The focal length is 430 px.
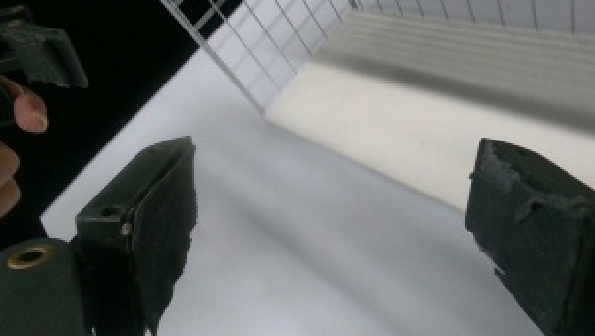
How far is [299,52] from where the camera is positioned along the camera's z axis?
0.47m

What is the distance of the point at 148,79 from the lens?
2.048 feet

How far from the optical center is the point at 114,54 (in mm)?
586

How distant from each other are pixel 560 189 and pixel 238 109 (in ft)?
1.36

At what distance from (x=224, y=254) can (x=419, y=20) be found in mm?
269

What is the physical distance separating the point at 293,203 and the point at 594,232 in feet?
0.97

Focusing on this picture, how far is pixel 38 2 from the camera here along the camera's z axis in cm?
51.8

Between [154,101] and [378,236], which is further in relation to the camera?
[154,101]

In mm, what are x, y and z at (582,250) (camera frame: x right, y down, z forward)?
(44, 13, 68)

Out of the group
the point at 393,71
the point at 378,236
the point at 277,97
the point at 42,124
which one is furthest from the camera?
the point at 277,97

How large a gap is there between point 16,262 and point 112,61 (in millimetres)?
591

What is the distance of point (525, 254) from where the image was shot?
8.1cm

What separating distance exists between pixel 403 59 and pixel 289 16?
8.27 inches

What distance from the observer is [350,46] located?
410mm

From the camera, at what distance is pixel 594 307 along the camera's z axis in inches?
2.78

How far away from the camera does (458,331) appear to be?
24.6 centimetres

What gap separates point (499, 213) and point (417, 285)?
195 mm

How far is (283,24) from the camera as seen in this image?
0.52 meters

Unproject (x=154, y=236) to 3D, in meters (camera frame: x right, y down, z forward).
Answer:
(-0.025, 0.012, 0.075)

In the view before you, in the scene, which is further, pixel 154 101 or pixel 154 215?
pixel 154 101

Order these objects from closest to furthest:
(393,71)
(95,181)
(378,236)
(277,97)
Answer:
(378,236)
(393,71)
(277,97)
(95,181)

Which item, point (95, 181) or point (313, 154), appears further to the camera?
point (95, 181)

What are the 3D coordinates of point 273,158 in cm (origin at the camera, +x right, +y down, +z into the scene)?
(-2.2, -0.9, 39.7)
